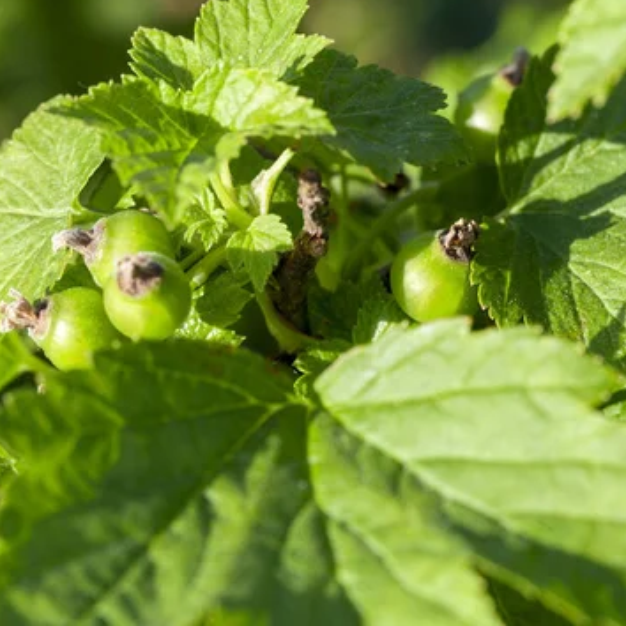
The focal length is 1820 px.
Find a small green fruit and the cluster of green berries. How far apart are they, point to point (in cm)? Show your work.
Small green fruit: pixel (64, 326), depth: about 20.2 cm
Cluster of green berries: pixel (121, 299), depth: about 19.5 cm
Gap in the image plane: about 0.8 cm
Depth gap = 20.2 - 19.5 = 0.7 cm
Distance = sqrt(gap in the image plane^2 + depth gap^2) = sqrt(0.8^2 + 0.7^2) = 1.1 cm
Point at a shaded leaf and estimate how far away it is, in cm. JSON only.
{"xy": [22, 213], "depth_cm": 21.9}
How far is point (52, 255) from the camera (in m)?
0.210
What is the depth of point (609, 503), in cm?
17.4
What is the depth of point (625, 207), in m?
0.213
